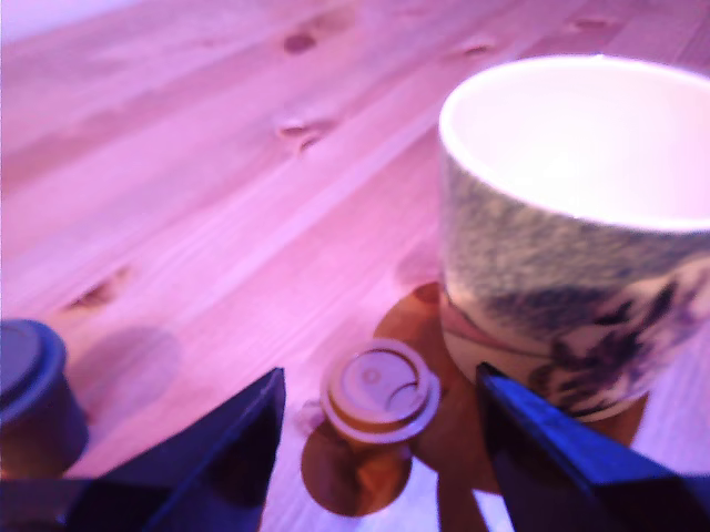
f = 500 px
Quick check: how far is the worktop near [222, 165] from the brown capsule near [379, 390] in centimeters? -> About 17.7 centimeters.
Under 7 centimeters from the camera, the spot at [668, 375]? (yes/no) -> No.
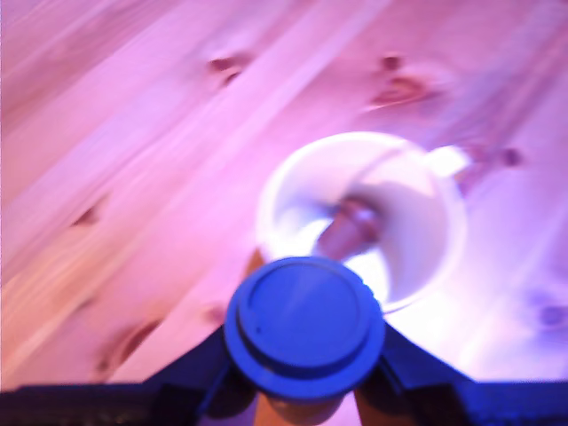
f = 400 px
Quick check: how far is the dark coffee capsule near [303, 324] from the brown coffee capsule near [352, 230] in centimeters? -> About 14.7 centimeters.
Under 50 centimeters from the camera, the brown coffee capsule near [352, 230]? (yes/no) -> Yes.
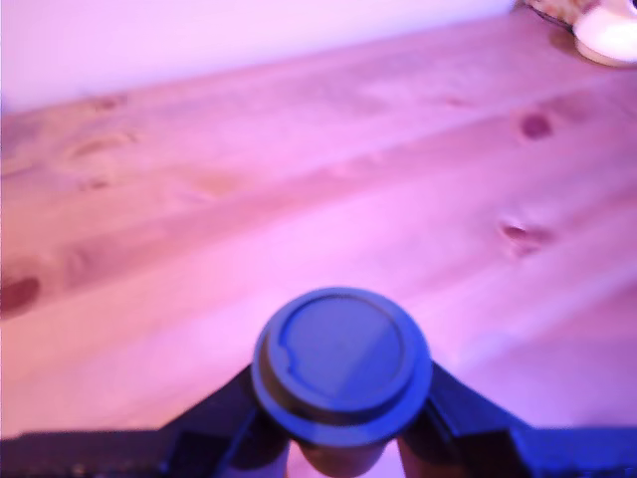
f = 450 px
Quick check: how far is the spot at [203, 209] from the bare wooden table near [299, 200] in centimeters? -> About 6.6 centimeters.
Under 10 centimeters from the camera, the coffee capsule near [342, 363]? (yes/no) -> Yes.
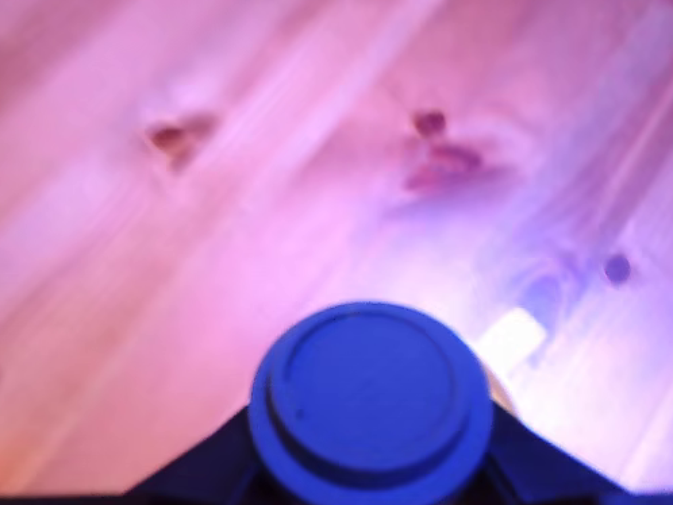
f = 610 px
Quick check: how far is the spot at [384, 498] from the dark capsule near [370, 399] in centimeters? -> About 1.2 centimeters.
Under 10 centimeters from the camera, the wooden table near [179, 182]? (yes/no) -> No.
